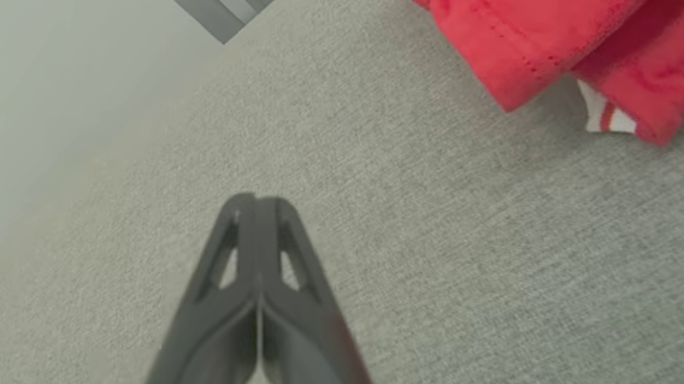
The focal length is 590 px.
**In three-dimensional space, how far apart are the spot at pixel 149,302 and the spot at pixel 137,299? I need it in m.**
0.013 m

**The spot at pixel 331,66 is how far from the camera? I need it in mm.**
305 mm

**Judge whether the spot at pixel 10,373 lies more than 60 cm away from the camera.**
No

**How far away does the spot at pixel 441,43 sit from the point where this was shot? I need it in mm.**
262 mm

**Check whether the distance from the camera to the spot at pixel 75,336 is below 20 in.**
Yes

